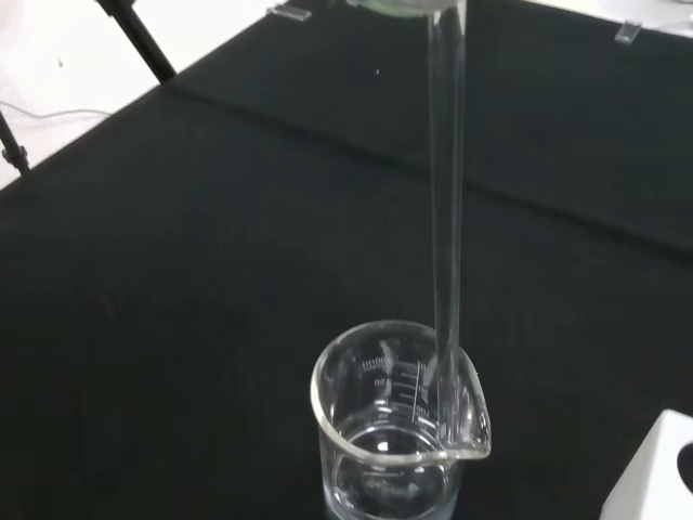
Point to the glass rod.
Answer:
[446, 195]

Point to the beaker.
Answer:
[400,434]

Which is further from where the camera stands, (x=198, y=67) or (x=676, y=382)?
(x=198, y=67)

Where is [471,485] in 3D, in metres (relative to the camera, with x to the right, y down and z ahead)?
(0.061, 0.113, 0.333)

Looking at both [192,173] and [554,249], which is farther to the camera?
[192,173]

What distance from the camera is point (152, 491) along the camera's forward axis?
1.087 ft

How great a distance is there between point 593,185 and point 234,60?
1.174 ft

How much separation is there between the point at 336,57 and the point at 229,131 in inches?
6.14

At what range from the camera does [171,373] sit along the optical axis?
0.382m

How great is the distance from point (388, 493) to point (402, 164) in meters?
0.315

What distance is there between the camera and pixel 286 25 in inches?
27.59

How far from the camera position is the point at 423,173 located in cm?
51.6

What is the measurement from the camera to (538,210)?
484mm

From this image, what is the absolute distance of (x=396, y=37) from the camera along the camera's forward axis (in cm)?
68.0

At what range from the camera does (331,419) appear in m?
0.282

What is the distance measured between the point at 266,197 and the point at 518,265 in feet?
0.622

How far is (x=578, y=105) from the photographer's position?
1.922 feet

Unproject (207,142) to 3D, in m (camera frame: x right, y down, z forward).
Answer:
(-0.117, -0.098, 0.547)
